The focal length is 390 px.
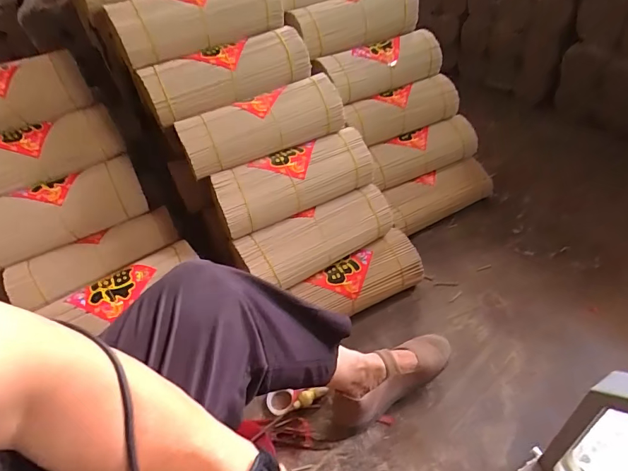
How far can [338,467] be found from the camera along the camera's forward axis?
2.049 ft

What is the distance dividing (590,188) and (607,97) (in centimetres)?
36.4

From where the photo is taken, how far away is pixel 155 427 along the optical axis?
0.889ft

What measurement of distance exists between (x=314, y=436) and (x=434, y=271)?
460 mm

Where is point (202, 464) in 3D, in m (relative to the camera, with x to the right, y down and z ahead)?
(-0.079, 0.162, 0.277)

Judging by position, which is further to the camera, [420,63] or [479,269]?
[420,63]

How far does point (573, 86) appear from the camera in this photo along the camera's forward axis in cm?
131.2

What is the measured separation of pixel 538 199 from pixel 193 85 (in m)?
0.92

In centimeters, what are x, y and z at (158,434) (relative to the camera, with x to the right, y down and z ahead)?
(-10.7, 13.7, 27.0)

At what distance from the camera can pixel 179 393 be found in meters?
0.30

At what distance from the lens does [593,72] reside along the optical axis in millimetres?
1246

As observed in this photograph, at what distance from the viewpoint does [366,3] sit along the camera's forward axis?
973 millimetres

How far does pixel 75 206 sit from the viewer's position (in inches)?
31.22

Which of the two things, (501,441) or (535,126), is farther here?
(535,126)

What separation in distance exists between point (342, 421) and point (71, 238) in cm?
63.7

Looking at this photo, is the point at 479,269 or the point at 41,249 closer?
the point at 41,249

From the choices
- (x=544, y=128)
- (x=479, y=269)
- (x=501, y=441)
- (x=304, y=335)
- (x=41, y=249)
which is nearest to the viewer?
(x=304, y=335)

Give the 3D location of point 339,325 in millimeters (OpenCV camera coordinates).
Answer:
(36, 126, 551)

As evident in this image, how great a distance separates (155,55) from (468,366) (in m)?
0.83

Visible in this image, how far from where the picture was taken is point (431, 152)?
40.47 inches

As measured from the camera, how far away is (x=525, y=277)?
85.9 centimetres

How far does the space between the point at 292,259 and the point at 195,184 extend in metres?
0.28

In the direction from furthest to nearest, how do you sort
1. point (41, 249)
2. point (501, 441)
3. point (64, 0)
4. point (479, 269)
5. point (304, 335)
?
1. point (64, 0)
2. point (479, 269)
3. point (41, 249)
4. point (501, 441)
5. point (304, 335)
